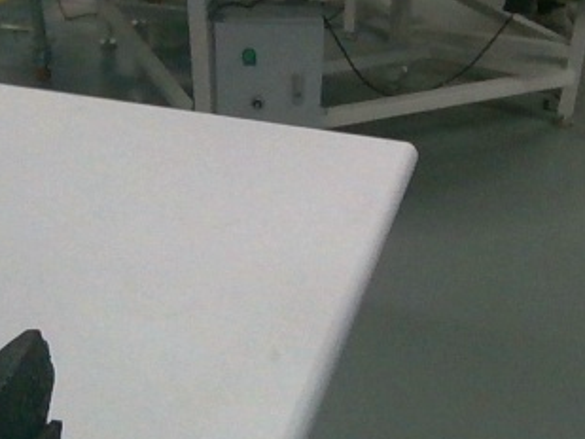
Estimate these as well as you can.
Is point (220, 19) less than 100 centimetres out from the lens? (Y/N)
N

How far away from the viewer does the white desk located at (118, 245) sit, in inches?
22.0 inches

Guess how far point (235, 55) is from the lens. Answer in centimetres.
175.6 centimetres

